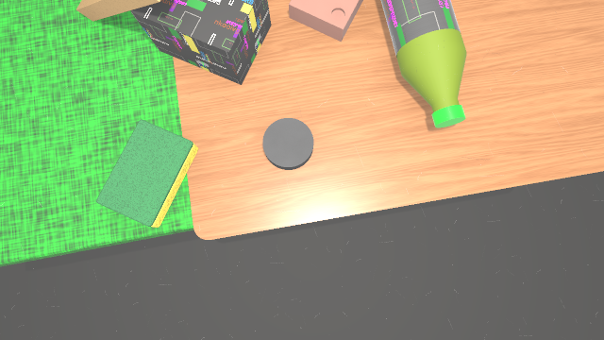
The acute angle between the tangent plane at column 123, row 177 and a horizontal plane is 0°.
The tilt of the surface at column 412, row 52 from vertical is 39°.
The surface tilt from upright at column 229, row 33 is 90°.
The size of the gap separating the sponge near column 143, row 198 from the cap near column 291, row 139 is 0.07 meters.
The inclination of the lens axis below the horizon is 79°.
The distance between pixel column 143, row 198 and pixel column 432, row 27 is 0.33 meters.
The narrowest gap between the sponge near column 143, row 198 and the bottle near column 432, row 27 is 0.23 meters.
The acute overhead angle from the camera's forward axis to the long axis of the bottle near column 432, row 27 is 11°.
